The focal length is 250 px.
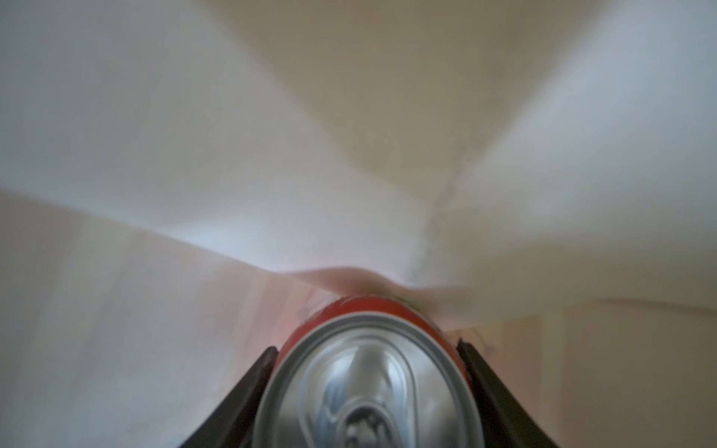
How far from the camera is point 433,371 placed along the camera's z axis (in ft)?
0.255

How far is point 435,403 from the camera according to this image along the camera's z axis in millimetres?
76

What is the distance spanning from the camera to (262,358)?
85mm

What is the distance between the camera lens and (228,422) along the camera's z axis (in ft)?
0.207

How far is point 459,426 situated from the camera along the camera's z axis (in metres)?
0.070

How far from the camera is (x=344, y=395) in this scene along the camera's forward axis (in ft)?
0.256

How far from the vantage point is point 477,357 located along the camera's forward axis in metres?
0.082

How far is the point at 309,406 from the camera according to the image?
7.6cm
